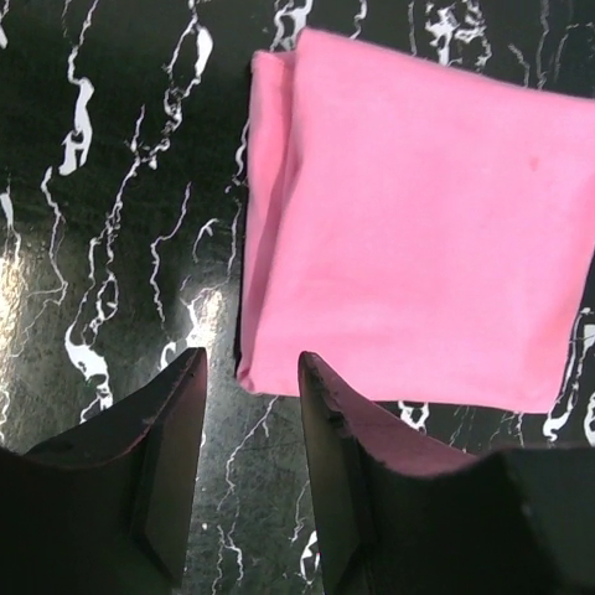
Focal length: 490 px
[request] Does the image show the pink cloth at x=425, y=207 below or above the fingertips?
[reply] above
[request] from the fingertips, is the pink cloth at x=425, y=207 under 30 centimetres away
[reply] yes
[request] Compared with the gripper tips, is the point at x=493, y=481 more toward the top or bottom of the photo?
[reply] bottom
